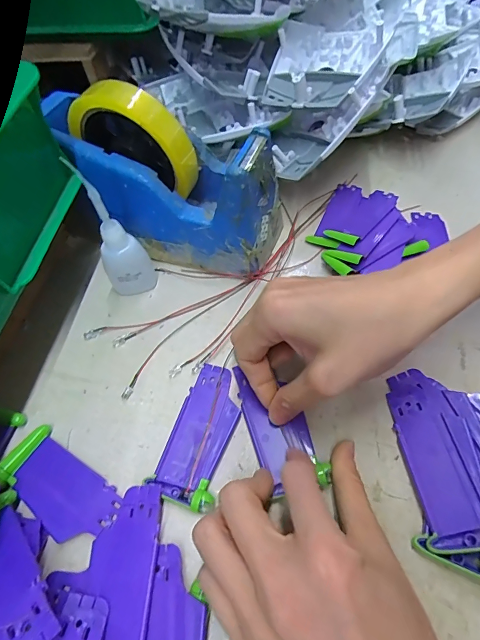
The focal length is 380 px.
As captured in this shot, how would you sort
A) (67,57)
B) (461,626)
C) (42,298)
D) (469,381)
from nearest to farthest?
(461,626) < (469,381) < (42,298) < (67,57)

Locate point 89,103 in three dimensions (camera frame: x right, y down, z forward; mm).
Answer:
(-102, -147, 258)

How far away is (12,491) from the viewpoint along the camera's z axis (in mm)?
228

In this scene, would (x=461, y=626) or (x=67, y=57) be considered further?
(x=67, y=57)

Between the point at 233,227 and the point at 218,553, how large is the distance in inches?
7.91

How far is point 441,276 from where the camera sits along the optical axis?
193 mm

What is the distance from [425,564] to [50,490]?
0.712 feet

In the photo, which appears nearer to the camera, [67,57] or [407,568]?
[407,568]

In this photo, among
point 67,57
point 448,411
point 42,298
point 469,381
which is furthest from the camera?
point 67,57

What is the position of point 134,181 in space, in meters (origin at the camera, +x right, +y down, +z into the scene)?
(-0.076, -0.099, 0.271)

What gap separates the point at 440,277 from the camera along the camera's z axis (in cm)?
19.4

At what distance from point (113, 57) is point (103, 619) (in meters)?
0.481

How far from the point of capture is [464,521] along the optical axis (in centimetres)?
19.9

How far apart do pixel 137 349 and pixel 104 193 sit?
0.404ft

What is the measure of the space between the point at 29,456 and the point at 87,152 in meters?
0.212

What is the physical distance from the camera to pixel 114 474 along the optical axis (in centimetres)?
23.8

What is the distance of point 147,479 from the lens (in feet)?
0.745

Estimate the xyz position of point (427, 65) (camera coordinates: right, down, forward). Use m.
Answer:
(0.199, -0.270, 0.403)

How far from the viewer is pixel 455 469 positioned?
214 mm

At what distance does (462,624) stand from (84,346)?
0.925ft

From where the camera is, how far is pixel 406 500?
0.218 m

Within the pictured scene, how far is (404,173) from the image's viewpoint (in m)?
0.367

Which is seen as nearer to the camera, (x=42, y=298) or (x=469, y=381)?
(x=469, y=381)
